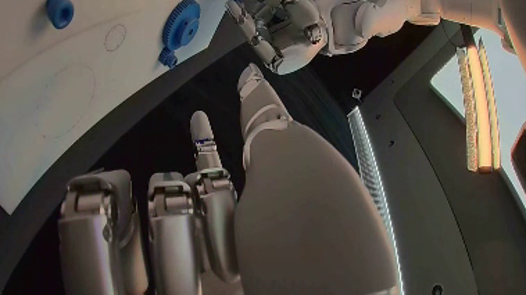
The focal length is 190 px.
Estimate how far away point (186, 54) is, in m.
0.31
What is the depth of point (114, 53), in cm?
13.9
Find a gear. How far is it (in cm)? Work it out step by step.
Position in the image: (181, 25)
Edges: (169, 50), (194, 0)
Size in the image = √((194 − 169)² + (50 − 0)²) = 56 px
Real size ≈ 6.0 cm
Distance from the camera = focal length × real size ÷ size in the image = 190 × 6.0 ÷ 56 = 20.4 cm
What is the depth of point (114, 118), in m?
0.22
